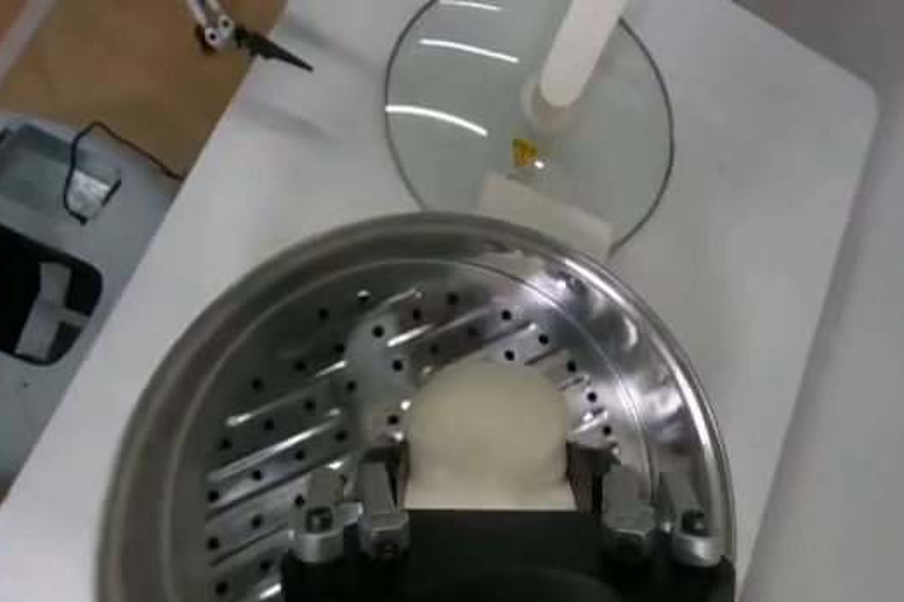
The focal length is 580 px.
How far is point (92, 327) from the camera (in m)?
0.898
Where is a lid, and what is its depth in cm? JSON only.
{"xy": [472, 49], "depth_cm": 54.8}
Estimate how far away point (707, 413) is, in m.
0.298
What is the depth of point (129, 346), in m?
0.451
